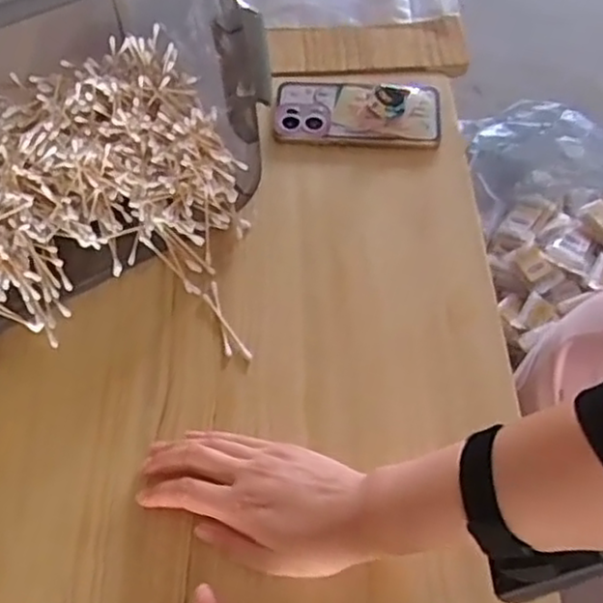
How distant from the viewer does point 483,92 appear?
4.928 feet

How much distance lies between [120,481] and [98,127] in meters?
0.30

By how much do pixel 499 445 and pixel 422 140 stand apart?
1.144 ft

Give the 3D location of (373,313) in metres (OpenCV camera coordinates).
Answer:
(0.060, 0.009, 0.592)

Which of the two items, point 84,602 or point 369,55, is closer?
point 84,602

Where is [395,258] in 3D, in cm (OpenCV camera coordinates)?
(8.2, -3.9, 62.1)

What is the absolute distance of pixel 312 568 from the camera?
47.2 centimetres

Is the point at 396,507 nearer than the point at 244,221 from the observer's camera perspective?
Yes

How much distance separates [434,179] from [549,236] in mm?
421

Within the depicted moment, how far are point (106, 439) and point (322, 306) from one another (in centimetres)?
20.1

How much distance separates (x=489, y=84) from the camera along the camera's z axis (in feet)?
4.92

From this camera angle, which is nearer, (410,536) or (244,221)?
(410,536)

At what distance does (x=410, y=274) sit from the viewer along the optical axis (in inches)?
24.04

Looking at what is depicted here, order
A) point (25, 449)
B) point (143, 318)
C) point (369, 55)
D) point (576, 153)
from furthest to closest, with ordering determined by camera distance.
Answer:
1. point (576, 153)
2. point (369, 55)
3. point (143, 318)
4. point (25, 449)

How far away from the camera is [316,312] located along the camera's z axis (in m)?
0.59

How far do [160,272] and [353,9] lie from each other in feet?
1.33

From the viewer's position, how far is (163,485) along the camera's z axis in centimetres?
48.7

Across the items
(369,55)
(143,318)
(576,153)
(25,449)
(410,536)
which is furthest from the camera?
(576,153)

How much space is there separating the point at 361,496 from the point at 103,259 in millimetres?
298

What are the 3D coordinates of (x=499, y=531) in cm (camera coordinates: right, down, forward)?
(11.1, 12.8, 40.9)

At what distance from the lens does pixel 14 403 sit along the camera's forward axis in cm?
54.7

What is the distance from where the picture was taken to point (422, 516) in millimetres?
432

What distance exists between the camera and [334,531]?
460mm
